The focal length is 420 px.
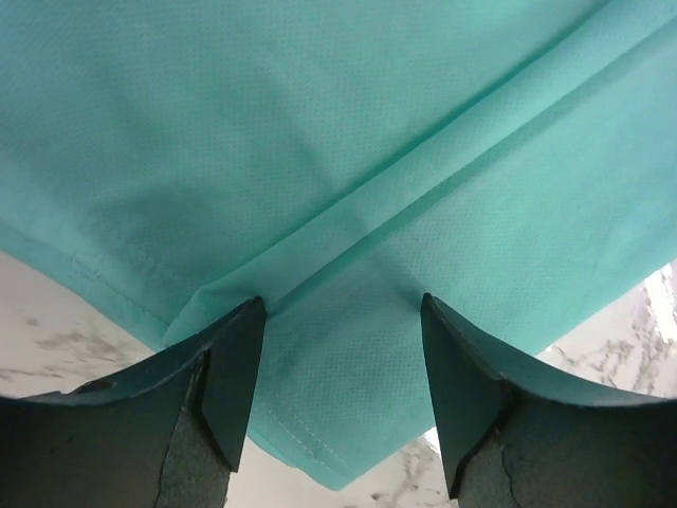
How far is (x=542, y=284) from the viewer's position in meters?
0.159

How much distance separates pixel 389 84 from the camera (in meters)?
0.128

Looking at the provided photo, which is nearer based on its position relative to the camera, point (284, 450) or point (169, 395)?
point (169, 395)

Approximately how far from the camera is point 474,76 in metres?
0.131

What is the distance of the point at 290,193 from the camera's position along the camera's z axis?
137mm

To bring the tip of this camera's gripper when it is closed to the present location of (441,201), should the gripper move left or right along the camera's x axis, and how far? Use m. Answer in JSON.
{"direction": "right", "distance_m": 0.035}

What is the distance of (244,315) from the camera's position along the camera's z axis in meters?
0.124

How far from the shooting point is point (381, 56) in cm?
12.5

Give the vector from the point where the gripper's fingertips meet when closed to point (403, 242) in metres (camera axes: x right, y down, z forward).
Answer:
(0.022, -0.023, -0.003)

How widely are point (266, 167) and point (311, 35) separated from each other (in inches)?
1.62

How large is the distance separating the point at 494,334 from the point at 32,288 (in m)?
0.167

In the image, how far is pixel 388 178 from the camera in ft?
0.453

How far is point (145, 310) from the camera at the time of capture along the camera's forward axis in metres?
0.142

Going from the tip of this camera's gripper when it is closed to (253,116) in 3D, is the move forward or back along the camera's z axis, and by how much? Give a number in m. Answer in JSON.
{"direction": "back", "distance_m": 0.023}

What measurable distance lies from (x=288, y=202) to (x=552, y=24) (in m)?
0.100

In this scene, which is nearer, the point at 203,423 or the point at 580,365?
the point at 203,423

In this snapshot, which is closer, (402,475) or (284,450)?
(284,450)

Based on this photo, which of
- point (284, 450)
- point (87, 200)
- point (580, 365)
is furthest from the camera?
point (580, 365)

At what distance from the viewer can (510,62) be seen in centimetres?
13.1

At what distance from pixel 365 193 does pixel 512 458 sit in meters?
0.091

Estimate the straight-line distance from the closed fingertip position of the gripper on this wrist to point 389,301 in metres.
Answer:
0.019

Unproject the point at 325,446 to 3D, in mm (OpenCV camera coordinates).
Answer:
(-8, 79, 172)

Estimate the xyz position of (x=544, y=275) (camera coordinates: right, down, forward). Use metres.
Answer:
(0.077, 0.008, 0.158)

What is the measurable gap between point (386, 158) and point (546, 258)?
2.88 inches

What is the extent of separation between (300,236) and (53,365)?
0.104 metres

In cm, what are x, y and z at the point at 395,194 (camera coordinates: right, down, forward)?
(1.7, -2.1, 14.0)

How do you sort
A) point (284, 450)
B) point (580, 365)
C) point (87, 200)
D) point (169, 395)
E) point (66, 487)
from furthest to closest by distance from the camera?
1. point (580, 365)
2. point (284, 450)
3. point (87, 200)
4. point (169, 395)
5. point (66, 487)
